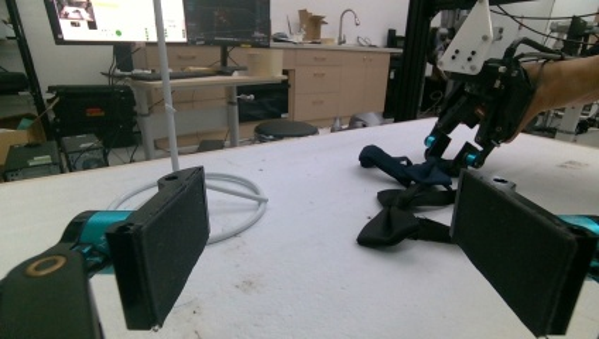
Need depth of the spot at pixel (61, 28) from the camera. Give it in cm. About 125 centimeters from the camera.
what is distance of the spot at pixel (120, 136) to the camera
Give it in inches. Estimated at 95 inches.
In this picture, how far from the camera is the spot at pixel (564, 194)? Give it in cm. Maybe 33 centimeters.
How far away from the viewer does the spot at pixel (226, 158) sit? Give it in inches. 16 inches from the camera.
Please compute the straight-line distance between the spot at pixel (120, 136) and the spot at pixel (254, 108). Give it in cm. They're about 114 centimeters apart.
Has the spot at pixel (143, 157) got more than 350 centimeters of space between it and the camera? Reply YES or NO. NO
